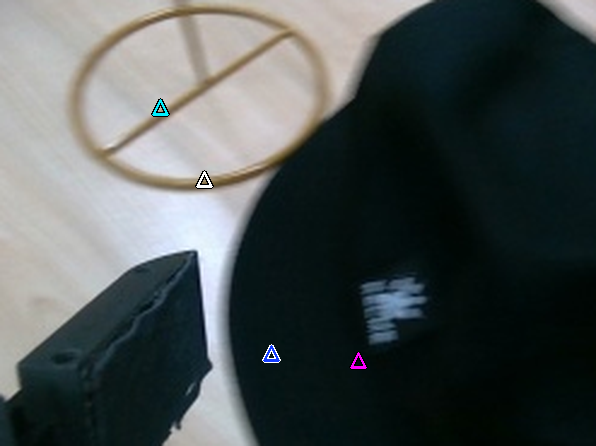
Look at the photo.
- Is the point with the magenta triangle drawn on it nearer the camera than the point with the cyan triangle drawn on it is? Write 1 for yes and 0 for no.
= 1
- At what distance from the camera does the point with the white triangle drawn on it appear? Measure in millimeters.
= 313
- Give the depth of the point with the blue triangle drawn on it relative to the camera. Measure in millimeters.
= 259
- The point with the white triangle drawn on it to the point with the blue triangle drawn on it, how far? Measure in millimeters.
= 112
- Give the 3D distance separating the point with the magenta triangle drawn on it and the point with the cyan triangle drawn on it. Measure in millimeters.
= 207
